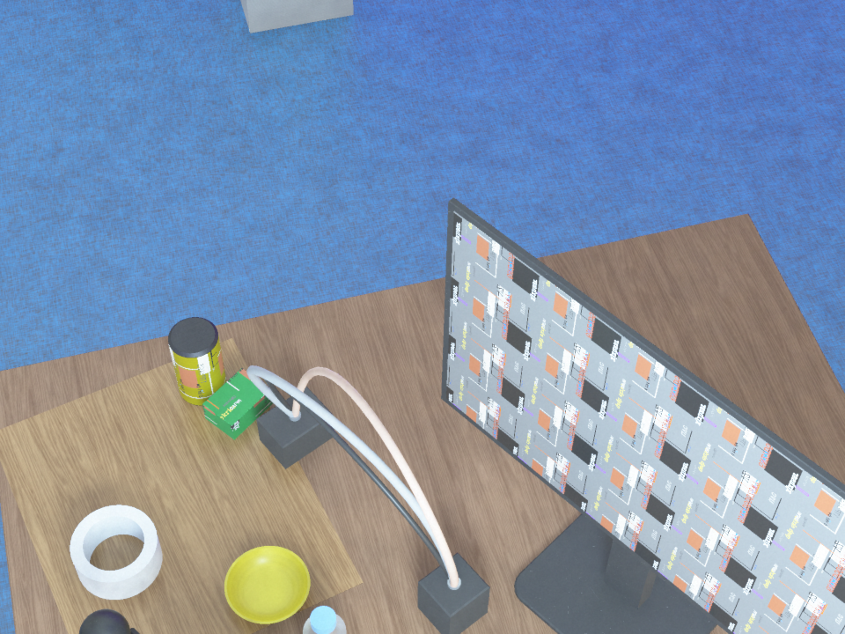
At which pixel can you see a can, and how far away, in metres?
(196,358), 1.888 metres

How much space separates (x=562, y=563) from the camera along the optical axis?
1833mm

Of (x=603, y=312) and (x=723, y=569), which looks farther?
(x=723, y=569)

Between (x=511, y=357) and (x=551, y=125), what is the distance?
1.893 meters

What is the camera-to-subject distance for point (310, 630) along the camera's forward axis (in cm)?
168.1

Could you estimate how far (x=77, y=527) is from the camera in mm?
1814

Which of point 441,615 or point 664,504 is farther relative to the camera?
point 441,615

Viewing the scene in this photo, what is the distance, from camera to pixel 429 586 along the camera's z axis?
5.715 feet

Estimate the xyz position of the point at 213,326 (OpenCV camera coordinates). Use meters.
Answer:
(-0.276, 0.012, 1.912)

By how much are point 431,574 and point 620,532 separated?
23.7 cm

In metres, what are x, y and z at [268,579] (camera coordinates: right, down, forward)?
(-0.194, 0.330, 1.822)

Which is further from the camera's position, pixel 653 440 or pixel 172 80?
pixel 172 80

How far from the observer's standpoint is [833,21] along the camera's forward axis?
3667 mm

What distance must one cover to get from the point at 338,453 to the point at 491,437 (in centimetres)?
25.2

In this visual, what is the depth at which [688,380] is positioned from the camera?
4.577ft

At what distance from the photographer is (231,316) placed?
3.094 m

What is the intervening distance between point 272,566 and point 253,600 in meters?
0.050

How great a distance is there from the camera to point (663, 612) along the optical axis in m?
1.795

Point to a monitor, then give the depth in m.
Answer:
(634,462), 1.565 m
